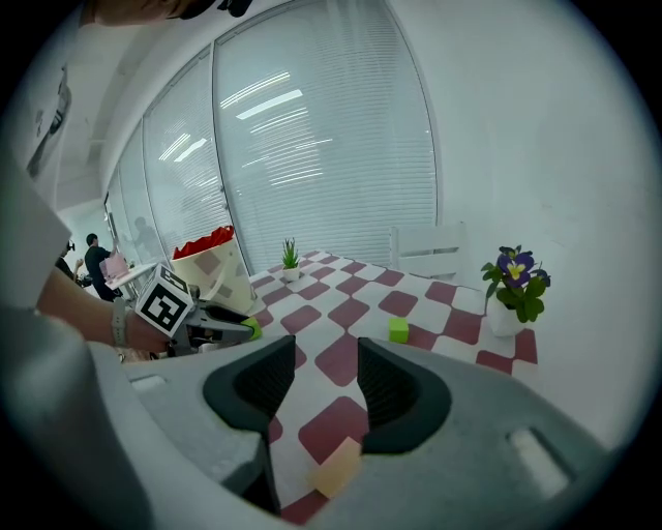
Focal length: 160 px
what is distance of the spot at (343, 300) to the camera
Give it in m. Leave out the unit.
0.376
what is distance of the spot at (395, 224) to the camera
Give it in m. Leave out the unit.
0.683
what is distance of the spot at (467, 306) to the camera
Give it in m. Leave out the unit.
0.265
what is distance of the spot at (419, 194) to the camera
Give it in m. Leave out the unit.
0.607
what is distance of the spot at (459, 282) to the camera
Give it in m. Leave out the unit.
0.661
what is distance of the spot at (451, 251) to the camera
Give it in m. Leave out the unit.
0.630
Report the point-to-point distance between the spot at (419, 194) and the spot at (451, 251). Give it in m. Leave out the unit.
0.308
